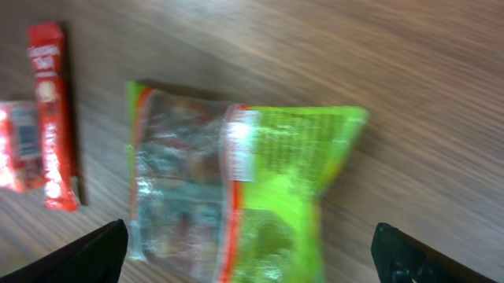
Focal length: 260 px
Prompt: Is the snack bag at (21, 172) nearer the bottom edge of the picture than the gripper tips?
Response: no

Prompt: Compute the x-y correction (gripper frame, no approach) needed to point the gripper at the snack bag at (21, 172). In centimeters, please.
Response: left 18.8cm, down 3.9cm

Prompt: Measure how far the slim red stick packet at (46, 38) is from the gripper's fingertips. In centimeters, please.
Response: 23.0cm

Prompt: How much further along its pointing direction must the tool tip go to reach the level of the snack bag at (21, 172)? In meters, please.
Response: 0.104m

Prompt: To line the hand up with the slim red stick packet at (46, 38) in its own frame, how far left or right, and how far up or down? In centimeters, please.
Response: left 16.6cm, up 6.2cm

